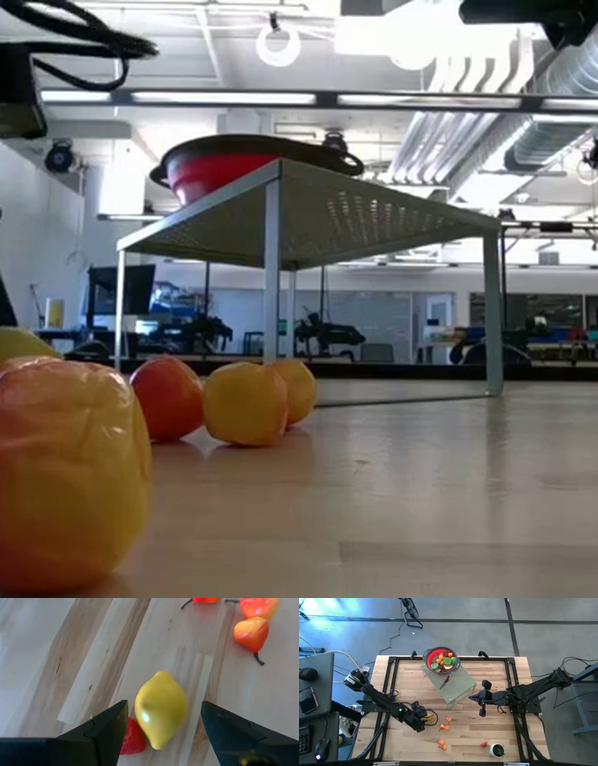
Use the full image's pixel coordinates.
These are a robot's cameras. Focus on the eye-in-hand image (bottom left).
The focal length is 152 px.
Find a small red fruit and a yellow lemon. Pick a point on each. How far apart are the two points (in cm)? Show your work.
Small red fruit: pixel (130, 741), depth: about 12.0 cm
Yellow lemon: pixel (160, 708), depth: about 11.0 cm
Gap across the image: about 3.6 cm
Depth gap = 12.0 - 11.0 = 1.0 cm
Total distance = sqrt(gap across the image^2 + depth gap^2) = sqrt(3.6^2 + 1.0^2) = 3.7 cm
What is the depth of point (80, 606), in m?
0.178
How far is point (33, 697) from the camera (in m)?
0.153
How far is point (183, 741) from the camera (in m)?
0.141
